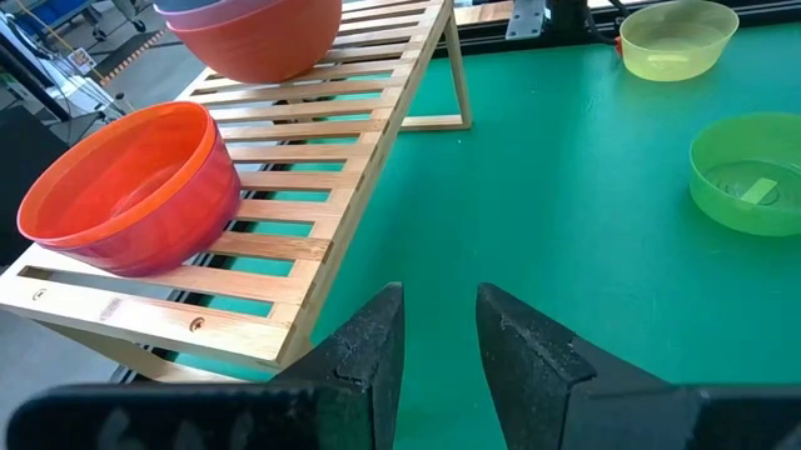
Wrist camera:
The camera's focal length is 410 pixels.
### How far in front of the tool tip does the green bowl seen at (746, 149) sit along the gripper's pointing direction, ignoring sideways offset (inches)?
approx. 11.4 inches

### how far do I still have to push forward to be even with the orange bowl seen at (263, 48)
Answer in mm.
approx. 237 millimetres

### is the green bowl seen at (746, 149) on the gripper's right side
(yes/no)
yes

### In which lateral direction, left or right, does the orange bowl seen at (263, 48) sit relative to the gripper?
left

